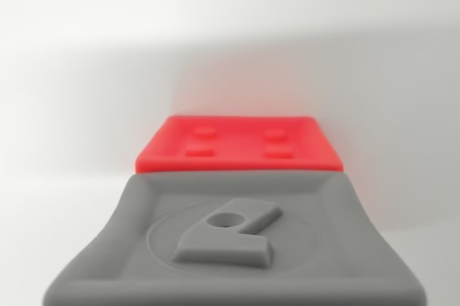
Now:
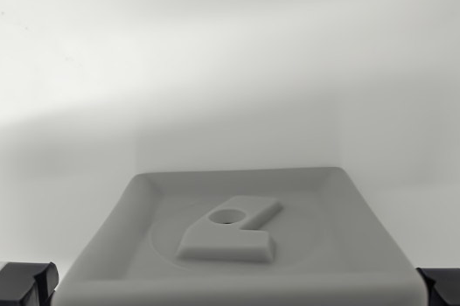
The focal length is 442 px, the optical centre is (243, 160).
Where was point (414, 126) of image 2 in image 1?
out of view
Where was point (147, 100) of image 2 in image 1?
out of view
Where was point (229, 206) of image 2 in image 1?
moved
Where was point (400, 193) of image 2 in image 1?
out of view
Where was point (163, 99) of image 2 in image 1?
out of view
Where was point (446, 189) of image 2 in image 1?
out of view
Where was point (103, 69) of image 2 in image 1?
out of view
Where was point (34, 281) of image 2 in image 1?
out of view
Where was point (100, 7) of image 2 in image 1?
out of view
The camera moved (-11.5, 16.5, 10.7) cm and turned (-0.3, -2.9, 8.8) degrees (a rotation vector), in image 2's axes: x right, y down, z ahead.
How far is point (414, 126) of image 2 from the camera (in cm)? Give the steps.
Match in image 1: out of view, so can't triangulate
Depth by eye ≈ 11.0 cm
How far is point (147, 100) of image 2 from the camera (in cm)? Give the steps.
Match in image 1: out of view, so can't triangulate
Depth by eye ≈ 10.9 cm
